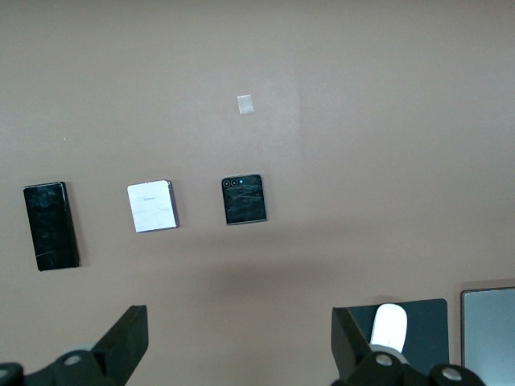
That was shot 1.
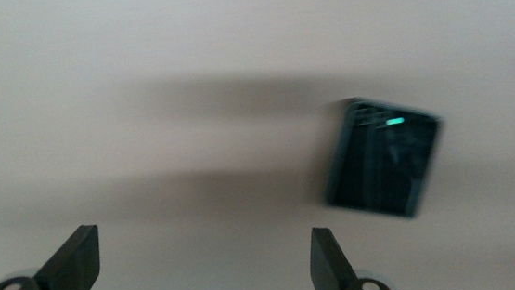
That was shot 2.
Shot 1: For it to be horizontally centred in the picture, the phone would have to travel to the right.
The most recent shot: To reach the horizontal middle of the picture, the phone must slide left.
